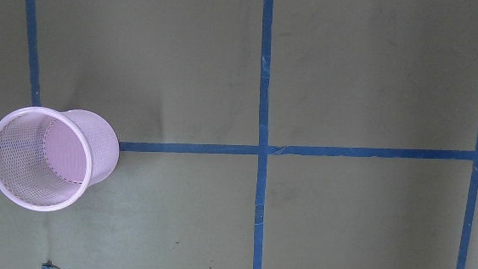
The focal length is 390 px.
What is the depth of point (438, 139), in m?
0.432
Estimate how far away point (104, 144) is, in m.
0.387
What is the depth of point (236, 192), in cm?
44.4
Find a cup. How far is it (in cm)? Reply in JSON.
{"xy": [50, 158], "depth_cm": 43.0}
